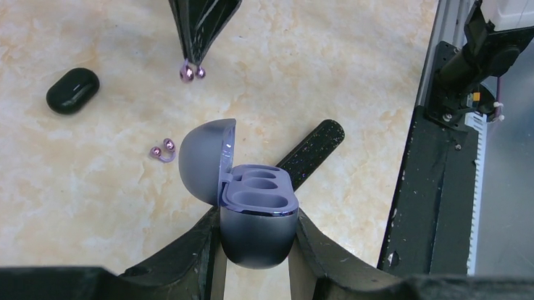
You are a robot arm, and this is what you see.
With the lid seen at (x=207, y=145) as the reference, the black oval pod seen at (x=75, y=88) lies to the left in the picture.
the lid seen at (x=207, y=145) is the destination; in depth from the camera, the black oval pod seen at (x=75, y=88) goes closer
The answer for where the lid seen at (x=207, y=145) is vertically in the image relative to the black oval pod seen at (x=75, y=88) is down.
